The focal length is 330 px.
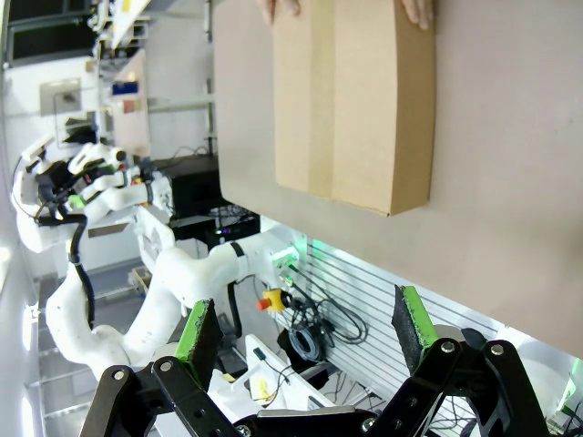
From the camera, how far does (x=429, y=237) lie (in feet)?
1.60

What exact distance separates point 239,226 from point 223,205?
276 mm

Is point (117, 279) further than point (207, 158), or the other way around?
point (117, 279)

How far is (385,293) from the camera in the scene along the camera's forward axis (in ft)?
2.53

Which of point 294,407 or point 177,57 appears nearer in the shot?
point 294,407

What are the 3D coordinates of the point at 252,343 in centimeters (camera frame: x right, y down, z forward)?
(-14.2, 42.7, 116.2)

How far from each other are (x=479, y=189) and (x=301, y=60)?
32.2cm

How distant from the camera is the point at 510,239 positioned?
379 millimetres

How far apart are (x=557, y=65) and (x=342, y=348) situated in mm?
889

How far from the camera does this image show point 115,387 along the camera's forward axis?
0.09 m

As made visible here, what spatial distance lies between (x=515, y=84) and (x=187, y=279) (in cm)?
77.2

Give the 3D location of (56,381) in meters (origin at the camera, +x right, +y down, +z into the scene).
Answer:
(-2.813, 1.852, 2.950)

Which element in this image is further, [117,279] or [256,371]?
[117,279]

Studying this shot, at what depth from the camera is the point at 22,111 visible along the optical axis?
349.3cm

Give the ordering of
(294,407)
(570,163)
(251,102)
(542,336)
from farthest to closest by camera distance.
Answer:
1. (294,407)
2. (251,102)
3. (542,336)
4. (570,163)

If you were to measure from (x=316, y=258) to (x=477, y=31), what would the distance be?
28.26 inches

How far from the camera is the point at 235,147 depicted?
2.932ft

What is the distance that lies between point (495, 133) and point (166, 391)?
44.2 cm

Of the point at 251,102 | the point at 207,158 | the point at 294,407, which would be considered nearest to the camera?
the point at 251,102

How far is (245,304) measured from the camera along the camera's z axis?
3028 mm

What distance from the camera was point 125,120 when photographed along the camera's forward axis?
73.92 inches

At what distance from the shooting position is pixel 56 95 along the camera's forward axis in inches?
149.34

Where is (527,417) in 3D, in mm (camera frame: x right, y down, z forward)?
(65, 52, 63)
